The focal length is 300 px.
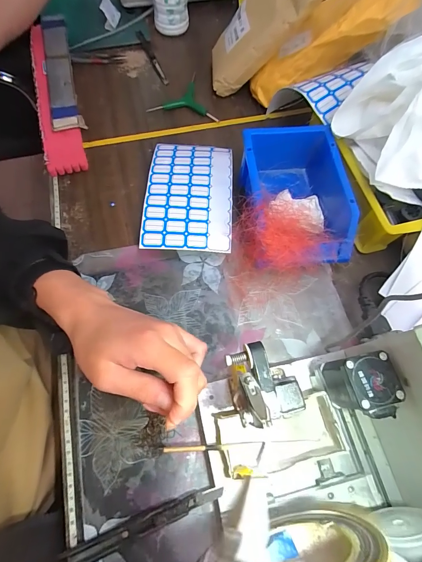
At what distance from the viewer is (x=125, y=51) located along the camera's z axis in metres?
0.55

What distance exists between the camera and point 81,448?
33.4 cm

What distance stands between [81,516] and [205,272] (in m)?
0.29

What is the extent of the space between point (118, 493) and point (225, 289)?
243mm

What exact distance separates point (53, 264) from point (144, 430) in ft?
0.66

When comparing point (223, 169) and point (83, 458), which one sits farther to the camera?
point (223, 169)

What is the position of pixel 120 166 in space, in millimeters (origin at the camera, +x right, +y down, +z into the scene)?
(-140, -179, 458)

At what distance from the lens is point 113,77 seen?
0.53 meters

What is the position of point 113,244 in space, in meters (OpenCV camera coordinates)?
(-0.134, -0.053, 0.412)

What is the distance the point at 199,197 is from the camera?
41.7 cm

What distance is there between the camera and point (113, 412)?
0.35 metres

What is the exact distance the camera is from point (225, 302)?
39.4cm

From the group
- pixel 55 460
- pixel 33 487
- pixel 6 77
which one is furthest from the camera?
pixel 6 77

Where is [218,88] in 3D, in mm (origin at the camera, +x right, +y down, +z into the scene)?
(13, -338, 509)

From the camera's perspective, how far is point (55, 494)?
40.9 centimetres

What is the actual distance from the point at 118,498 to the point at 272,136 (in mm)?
459

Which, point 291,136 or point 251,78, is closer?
point 291,136

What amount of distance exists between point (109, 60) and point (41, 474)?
677 mm

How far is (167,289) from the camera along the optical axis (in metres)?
0.40

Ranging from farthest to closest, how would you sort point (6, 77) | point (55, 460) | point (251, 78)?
point (6, 77) > point (251, 78) > point (55, 460)

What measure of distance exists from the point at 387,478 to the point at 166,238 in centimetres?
34.9

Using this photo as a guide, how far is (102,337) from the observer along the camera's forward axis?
0.783 ft
